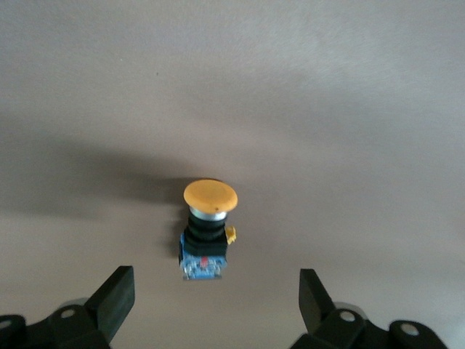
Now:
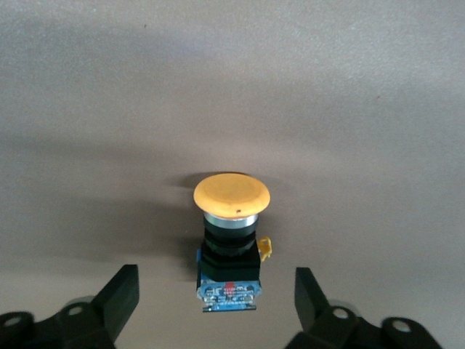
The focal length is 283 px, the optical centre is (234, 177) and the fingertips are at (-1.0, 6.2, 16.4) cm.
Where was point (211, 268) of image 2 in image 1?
[192, 247]
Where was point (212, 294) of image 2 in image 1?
[191, 266]
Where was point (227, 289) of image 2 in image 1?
[202, 263]
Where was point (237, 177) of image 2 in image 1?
[215, 183]
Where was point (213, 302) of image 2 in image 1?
[191, 273]
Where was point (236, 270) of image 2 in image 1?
[210, 249]
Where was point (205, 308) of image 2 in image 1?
[184, 277]
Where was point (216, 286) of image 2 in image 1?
[195, 261]
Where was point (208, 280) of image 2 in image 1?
[189, 256]
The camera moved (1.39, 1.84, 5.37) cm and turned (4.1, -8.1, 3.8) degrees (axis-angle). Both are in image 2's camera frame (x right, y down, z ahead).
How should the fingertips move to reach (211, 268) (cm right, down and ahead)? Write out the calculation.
In image 1: (192, 247)
Lens distortion: small
Without the rotation = (192, 247) rotated by (-4.1, 8.1, -3.8) degrees = (237, 269)
Shift in x = 237 - 211 = 26 px
Pixels from centre = 237 - 234 = 3 px
Depth = (focal length × move right - pixels from centre × move ahead) / shift = (283 × 1.39 - 3 × 5.37) / 26 = (393.37 - 16.11) / 26 = 377.26 / 26 = 14.5 cm
Right of the camera = (x - centre x) × depth / focal length = (211 - 234) × 14.5 / 283 = -1.2 cm
Down from the camera = (y - centre y) × depth / focal length = (268 - 177) × 14.5 / 283 = 4.7 cm
From the fingertips = (right, down, depth) - fingertips = (-1.2, 4.7, 14.5) - (-1.0, 6.2, 16.4) = (-0.2, -1.5, -1.9) cm
Between the fingers? maybe
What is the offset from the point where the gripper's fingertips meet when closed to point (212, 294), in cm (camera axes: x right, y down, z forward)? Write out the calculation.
In image 1: (191, 266)
Lens distortion: small
Without the rotation = (191, 266) rotated by (-4.1, 8.1, -3.8) degrees = (237, 289)
Shift in x = 237 - 212 = 25 px
Pixels from centre = 237 - 234 = 3 px
Depth = (focal length × move right - pixels from centre × move ahead) / shift = (283 × 1.39 - 3 × 5.37) / 25 = (393.37 - 16.11) / 25 = 377.26 / 25 = 15.1 cm
Right of the camera = (x - centre x) × depth / focal length = (212 - 234) × 15.1 / 283 = -1.2 cm
Down from the camera = (y - centre y) × depth / focal length = (294 - 177) × 15.1 / 283 = 6.2 cm
From the fingertips = (right, down, depth) - fingertips = (-1.2, 6.2, 15.1) - (-1.0, 6.2, 16.4) = (-0.2, 0.0, -1.3) cm
Between the fingers? yes
